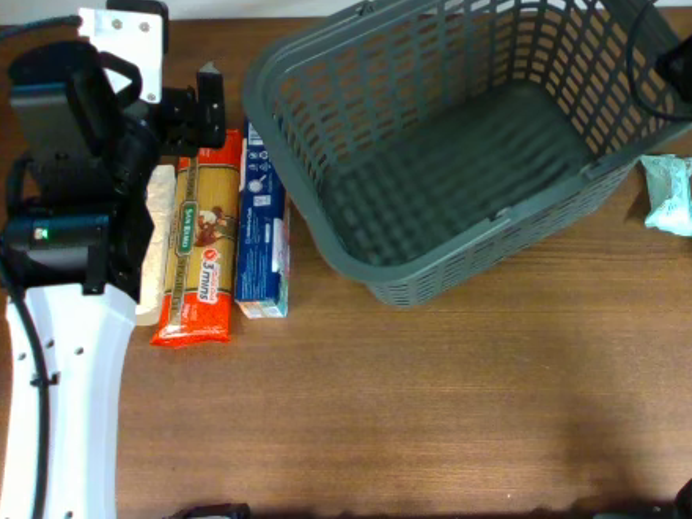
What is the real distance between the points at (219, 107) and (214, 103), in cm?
0.6
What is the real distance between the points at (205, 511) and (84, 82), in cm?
42.8
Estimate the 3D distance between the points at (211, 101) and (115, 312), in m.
0.23
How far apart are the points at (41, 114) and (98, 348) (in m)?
0.15
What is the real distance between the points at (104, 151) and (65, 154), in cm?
2.8
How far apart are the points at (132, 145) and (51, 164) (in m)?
0.07
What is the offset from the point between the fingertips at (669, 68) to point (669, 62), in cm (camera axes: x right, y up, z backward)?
-0.7, 0.2, 2.0
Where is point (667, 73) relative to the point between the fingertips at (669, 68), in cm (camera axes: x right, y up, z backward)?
-0.8, -0.9, 1.8
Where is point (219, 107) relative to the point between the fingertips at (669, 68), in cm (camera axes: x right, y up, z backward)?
-44.0, -7.0, 15.5
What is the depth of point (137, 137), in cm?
54.7
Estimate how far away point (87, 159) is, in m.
0.47
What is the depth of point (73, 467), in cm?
40.4
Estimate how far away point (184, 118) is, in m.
0.60
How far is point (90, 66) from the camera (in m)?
0.47
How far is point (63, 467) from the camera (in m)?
0.40
